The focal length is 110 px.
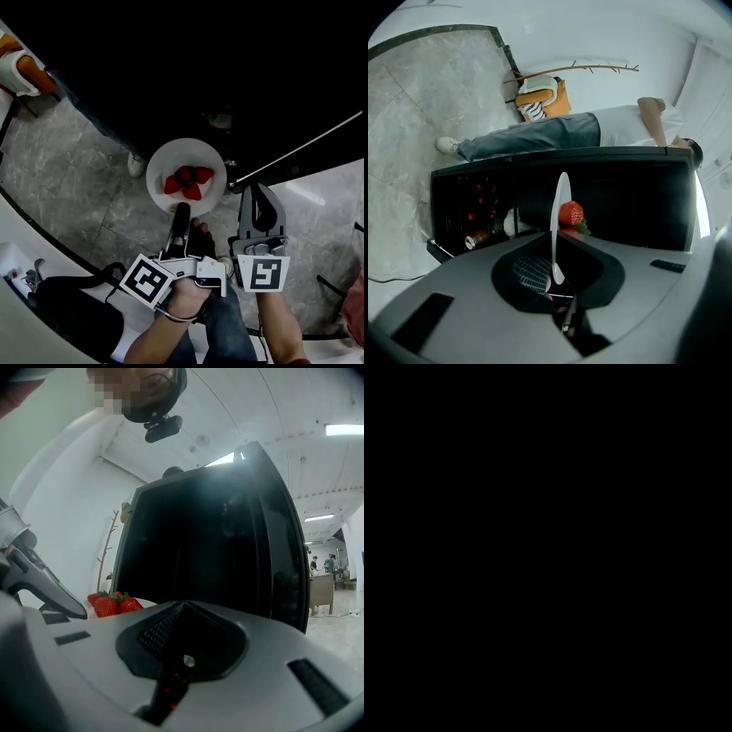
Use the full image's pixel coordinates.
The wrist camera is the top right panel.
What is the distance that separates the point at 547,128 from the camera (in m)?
0.360

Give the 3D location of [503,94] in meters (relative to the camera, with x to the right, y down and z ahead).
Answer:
(-0.509, -0.942, 0.914)

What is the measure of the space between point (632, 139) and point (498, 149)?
54.6 centimetres

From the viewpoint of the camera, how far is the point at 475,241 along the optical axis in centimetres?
34.6

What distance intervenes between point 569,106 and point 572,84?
1.033ft

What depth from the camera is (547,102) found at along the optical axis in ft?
3.114

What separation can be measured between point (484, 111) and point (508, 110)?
1.190ft

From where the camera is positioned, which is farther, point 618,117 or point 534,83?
point 534,83

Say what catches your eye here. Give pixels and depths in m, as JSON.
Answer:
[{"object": "can", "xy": [477, 240], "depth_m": 0.357}, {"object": "strawberry", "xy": [569, 213], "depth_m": 0.121}]

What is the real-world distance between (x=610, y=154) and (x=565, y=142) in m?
0.214

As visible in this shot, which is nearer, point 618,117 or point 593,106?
point 618,117

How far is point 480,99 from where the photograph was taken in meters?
0.660

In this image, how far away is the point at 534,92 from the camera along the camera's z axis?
34.47 inches

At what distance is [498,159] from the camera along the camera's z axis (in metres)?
0.267

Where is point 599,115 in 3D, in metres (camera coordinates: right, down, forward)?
(0.191, -0.259, 0.355)

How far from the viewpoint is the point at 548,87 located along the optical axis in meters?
0.831

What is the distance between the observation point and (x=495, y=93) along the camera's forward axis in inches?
31.91

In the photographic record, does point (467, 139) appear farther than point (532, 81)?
No
